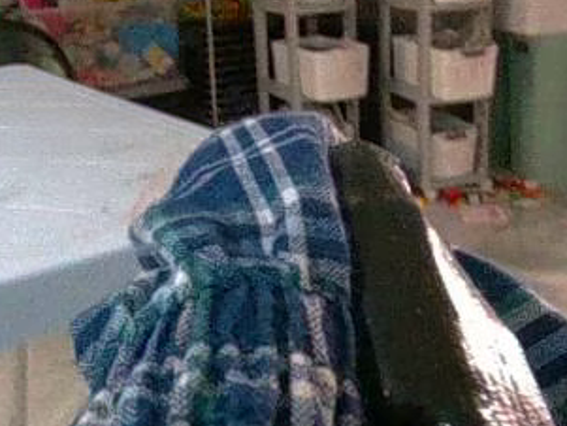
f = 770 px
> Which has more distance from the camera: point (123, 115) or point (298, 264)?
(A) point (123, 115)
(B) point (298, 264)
A
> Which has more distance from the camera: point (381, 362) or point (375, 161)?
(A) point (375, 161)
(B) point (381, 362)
A
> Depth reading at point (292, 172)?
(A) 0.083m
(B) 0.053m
A
